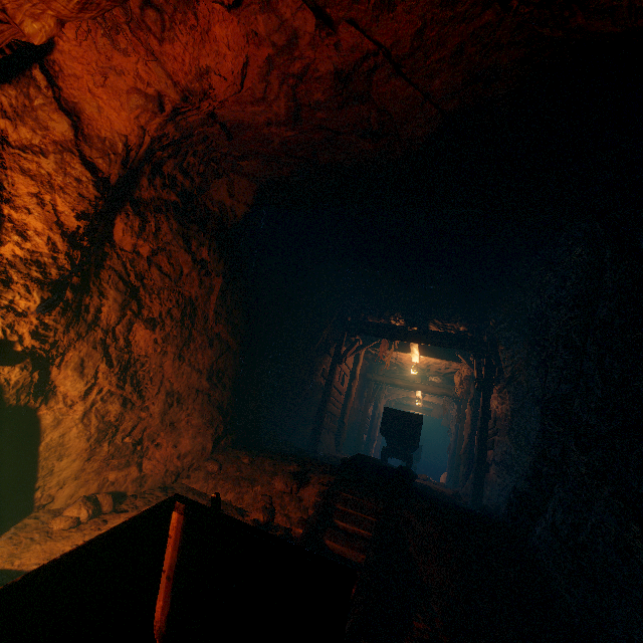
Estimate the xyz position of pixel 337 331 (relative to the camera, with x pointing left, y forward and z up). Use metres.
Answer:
(-0.48, 9.99, -0.30)

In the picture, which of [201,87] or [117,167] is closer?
[201,87]

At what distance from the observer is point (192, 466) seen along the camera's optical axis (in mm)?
4691

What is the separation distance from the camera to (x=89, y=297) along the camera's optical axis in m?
3.37

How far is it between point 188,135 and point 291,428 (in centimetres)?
816

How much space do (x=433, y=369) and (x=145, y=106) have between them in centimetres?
1308

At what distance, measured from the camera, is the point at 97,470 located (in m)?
3.86

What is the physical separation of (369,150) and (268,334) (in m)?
4.07

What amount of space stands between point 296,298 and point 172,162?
422 centimetres

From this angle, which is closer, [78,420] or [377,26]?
[377,26]

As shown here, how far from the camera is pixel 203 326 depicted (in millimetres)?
4859

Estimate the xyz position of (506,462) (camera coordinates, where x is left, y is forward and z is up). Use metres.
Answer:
(-4.72, 8.18, -3.59)

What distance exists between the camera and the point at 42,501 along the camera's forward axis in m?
3.55

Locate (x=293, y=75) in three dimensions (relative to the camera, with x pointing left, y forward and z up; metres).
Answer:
(0.23, 2.64, 2.02)

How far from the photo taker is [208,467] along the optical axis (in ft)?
15.0

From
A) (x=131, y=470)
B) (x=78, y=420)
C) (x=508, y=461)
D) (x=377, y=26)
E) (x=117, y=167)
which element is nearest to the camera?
(x=377, y=26)

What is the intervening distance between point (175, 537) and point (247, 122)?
11.5ft

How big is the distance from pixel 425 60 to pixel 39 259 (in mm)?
3418

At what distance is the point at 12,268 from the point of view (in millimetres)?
2631

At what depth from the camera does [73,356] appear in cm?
338

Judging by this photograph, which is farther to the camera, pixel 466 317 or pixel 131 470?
pixel 466 317

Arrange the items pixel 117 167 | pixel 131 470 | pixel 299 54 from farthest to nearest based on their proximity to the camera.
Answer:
pixel 131 470 > pixel 117 167 > pixel 299 54

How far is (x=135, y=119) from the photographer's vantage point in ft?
8.89
